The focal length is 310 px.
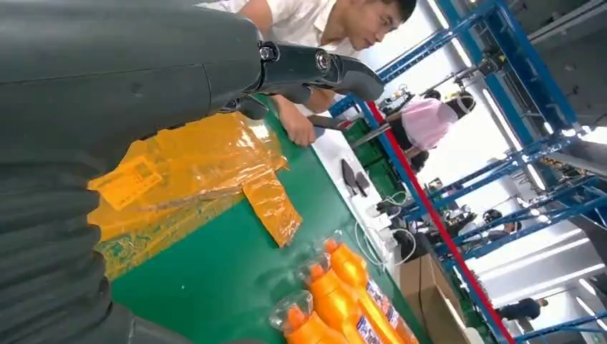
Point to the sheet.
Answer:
(193,157)

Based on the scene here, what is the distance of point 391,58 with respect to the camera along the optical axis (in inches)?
146.20

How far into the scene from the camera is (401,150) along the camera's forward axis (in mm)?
1995
